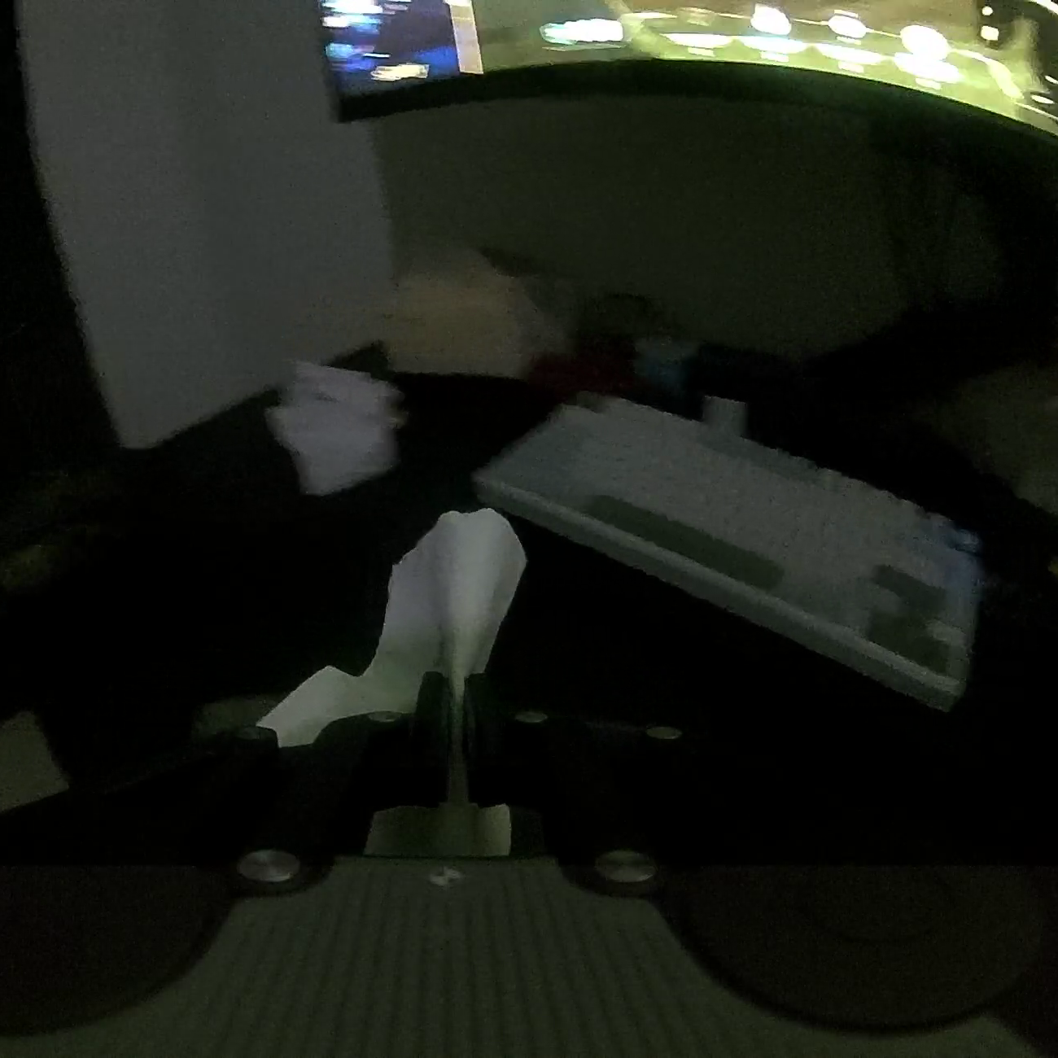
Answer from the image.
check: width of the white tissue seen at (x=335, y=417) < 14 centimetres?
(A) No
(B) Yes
(B) Yes
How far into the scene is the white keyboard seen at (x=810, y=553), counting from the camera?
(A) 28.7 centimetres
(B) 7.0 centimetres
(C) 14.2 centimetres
(A) 28.7 centimetres
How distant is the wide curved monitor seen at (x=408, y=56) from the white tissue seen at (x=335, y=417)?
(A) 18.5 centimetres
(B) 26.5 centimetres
(B) 26.5 centimetres
